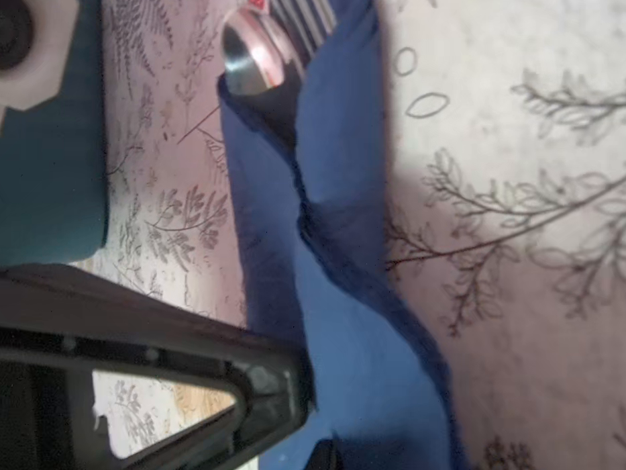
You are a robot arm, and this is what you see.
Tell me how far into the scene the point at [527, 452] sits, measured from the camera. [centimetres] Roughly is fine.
About 8 centimetres from the camera.

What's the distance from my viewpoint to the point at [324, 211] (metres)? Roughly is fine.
About 0.10 metres from the camera.

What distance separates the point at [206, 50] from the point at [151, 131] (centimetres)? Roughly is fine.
It comes to 8 centimetres.

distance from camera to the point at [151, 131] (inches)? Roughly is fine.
About 10 inches.

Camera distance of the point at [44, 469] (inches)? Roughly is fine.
About 5 inches from the camera.

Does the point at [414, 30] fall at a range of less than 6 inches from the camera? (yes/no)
Yes.

